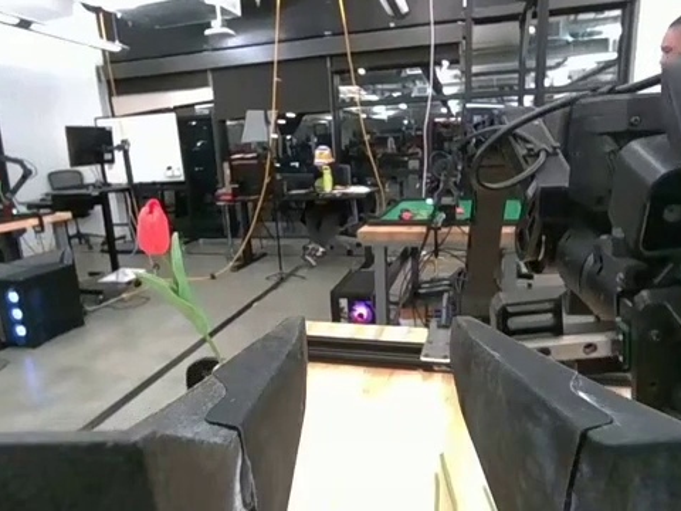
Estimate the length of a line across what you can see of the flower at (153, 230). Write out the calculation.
True span ≈ 5.2 cm
Opposite edges: (153, 199), (153, 254)
Apparent span = 254 − 199 = 55 px
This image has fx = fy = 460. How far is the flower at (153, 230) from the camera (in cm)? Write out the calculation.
Depth = focal length × true span / apparent span = 460 × 5.2 / 55 = 43.5 cm
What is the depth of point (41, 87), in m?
4.67
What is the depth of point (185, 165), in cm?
532.3
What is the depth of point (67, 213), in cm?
351.6
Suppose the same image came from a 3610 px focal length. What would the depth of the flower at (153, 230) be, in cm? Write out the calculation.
Depth = focal length × true span / apparent span = 3610 × 5.2 / 55 = 341.3 cm
